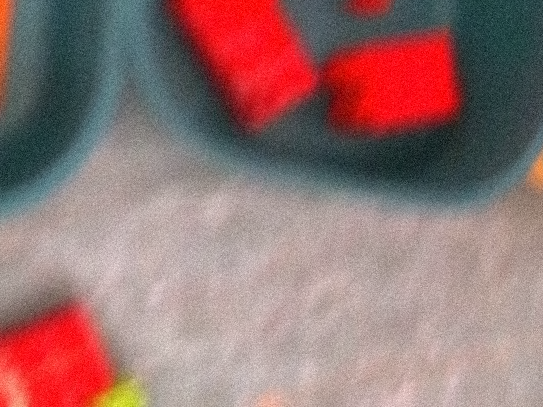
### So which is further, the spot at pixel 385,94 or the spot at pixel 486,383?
spot at pixel 486,383

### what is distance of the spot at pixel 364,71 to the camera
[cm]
31.1

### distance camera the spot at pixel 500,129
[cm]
32.1

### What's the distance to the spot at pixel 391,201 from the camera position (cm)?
28.0

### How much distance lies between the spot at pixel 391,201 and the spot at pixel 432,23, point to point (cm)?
11.1

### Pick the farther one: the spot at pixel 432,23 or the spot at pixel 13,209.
spot at pixel 432,23

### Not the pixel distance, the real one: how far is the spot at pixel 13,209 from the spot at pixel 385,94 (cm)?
15.0

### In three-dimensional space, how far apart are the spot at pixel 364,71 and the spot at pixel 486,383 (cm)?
16.0

